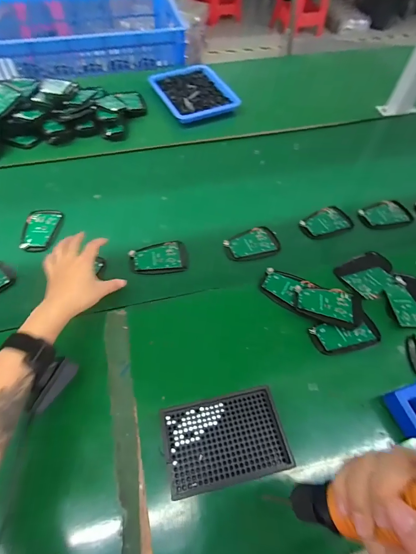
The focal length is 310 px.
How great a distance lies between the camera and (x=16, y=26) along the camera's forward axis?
43.02 inches

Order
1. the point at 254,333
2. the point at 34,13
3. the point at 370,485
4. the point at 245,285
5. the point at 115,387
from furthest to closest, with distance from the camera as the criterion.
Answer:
1. the point at 34,13
2. the point at 245,285
3. the point at 254,333
4. the point at 115,387
5. the point at 370,485

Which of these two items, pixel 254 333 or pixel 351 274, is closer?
pixel 254 333

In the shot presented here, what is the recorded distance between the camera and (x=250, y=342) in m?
0.44

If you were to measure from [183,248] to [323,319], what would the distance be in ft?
0.84

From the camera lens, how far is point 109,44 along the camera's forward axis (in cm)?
84.2

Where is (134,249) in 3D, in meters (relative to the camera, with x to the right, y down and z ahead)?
(-0.129, -0.048, 0.533)

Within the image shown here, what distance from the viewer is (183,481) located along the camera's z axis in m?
0.33

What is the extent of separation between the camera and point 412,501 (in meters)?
0.18

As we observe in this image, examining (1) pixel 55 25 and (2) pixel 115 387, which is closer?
(2) pixel 115 387

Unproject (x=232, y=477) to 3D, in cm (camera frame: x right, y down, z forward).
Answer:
(2.6, 21.8, 33.5)

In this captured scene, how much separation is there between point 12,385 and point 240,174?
570 millimetres

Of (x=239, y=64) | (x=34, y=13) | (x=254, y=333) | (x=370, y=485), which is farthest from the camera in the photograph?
(x=34, y=13)

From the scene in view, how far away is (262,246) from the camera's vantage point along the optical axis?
1.791 feet

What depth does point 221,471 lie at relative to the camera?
0.34 meters

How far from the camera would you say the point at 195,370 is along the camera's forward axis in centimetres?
41.9

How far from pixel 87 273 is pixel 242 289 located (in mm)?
236

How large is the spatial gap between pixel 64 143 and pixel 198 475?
0.71 metres

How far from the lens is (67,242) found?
442 mm

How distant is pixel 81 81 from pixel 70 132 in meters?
0.29

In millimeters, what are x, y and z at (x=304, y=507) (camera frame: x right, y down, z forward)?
(73, 174, 236)

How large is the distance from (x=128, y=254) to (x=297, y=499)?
0.41 meters

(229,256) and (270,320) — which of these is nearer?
(270,320)
